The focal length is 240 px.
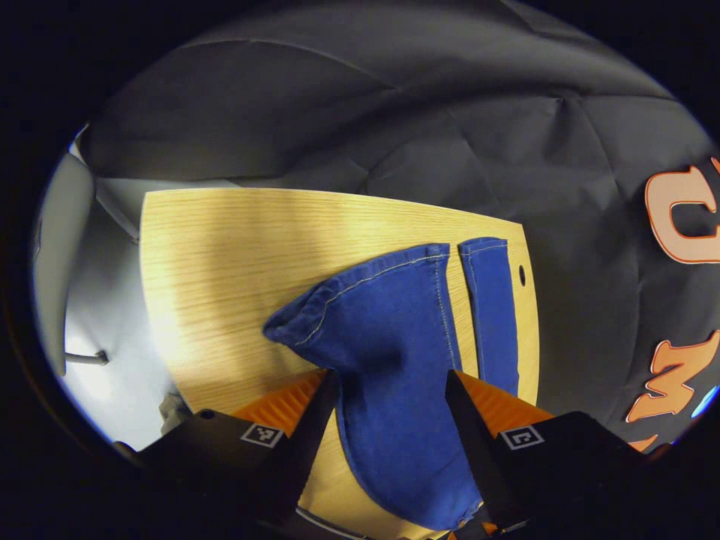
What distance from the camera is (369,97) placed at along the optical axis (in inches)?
15.74

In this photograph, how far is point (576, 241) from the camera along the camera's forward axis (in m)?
0.471

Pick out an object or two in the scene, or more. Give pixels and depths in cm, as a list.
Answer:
- jeans (392, 352): 18.6 cm

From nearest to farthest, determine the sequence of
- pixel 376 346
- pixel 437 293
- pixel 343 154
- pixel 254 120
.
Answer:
1. pixel 376 346
2. pixel 437 293
3. pixel 254 120
4. pixel 343 154

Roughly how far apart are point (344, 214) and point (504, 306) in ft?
1.140

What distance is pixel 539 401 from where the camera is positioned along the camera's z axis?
1.949 feet

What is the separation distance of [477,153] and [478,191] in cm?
14.1

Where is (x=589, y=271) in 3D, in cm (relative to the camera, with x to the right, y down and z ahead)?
(64.7, 0.1, 45.1)

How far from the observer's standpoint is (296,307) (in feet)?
0.480

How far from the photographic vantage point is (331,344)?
0.153m

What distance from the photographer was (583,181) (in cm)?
39.8

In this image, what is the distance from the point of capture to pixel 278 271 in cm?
14.8

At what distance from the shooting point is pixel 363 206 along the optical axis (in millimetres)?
201

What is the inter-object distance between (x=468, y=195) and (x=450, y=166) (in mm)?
121

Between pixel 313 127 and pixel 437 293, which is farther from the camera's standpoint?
pixel 313 127

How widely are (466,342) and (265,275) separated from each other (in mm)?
258

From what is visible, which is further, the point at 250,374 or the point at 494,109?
the point at 494,109

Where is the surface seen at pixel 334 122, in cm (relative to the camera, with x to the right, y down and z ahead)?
(-8.0, -41.9, 49.7)
